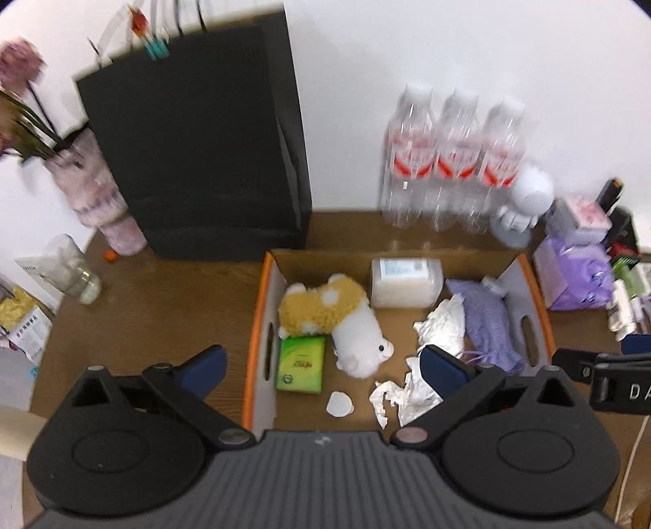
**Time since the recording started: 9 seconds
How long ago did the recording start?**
9 seconds ago

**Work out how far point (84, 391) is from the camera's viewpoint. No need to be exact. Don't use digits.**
seven centimetres

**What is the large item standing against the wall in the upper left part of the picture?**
A black shopping bag

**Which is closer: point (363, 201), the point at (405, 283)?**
the point at (405, 283)

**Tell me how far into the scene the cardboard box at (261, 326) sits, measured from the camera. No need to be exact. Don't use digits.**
thirty centimetres

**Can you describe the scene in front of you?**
A brown table stands against a white wall, with an open box in the middle holding a plush toy, a green packet, crumpled white material and a few other things. Behind and around the box are a big black bag, a vase of flowers, some bottles and assorted small items. Parts of your dark gripper show along the bottom of the view.

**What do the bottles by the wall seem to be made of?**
They seem to be made of clear plastic.

